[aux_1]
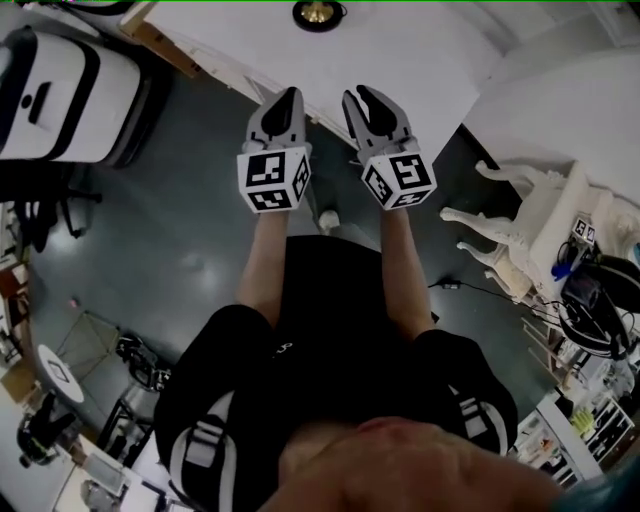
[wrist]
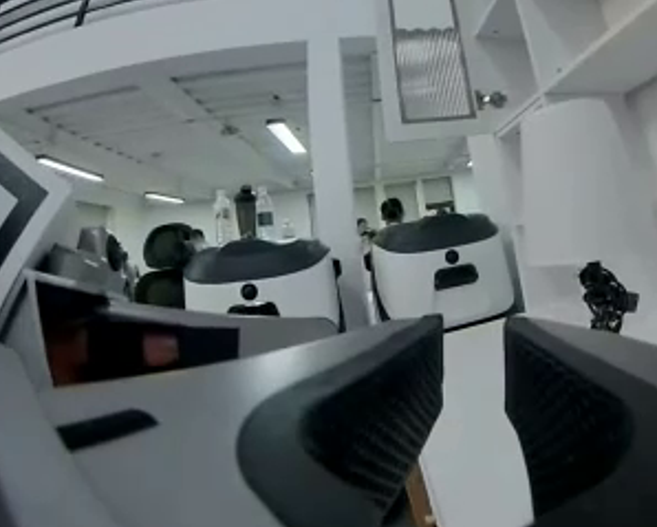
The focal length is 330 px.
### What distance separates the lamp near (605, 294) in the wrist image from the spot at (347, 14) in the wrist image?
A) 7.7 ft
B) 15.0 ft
A) 7.7 ft

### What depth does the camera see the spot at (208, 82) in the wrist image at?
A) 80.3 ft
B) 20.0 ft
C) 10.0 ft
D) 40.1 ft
C) 10.0 ft

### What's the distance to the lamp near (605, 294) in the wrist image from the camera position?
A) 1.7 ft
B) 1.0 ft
B) 1.0 ft

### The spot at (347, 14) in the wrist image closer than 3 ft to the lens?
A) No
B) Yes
A) No

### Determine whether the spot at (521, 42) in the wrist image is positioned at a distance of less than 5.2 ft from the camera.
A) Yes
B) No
A) Yes

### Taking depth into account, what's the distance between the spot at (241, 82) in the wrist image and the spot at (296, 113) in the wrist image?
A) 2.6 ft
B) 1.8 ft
A) 2.6 ft

